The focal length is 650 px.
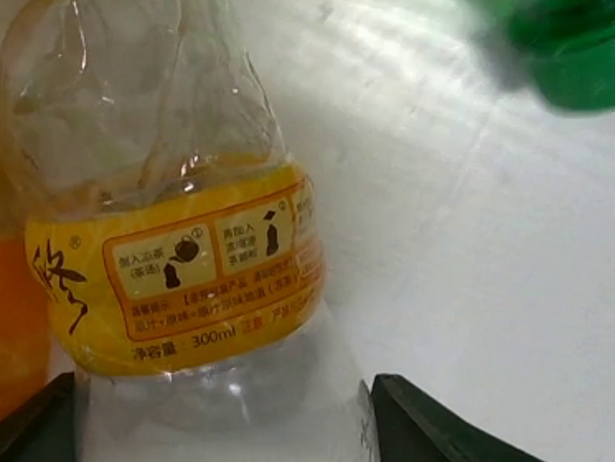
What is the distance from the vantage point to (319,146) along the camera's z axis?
15.3cm

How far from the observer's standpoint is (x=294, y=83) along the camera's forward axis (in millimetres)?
148

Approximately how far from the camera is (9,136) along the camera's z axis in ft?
0.35

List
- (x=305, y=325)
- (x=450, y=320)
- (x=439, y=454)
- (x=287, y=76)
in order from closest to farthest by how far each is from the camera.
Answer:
(x=439, y=454) < (x=305, y=325) < (x=287, y=76) < (x=450, y=320)

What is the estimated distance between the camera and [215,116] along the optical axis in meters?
0.11

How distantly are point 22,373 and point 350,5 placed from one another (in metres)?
0.10

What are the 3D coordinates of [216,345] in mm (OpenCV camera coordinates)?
(-15, 19, 107)

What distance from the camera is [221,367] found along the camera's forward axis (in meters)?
0.11

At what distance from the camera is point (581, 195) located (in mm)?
165

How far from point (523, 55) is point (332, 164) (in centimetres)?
4.6

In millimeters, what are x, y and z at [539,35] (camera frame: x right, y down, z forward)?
(45, -38, 135)

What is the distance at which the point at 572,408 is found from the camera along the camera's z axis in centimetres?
18.6

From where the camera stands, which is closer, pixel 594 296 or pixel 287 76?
pixel 287 76

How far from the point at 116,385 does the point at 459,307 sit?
9.6 centimetres

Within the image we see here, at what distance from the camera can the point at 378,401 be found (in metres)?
0.14

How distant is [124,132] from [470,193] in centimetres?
8.9

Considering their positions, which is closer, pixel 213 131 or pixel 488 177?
pixel 213 131

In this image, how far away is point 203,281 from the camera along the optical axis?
4.07 inches

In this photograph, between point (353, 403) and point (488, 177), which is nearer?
point (353, 403)

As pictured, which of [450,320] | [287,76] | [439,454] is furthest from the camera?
[450,320]

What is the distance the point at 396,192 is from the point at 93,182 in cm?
7.9

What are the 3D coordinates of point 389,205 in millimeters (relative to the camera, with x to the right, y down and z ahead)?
(19, -6, 160)
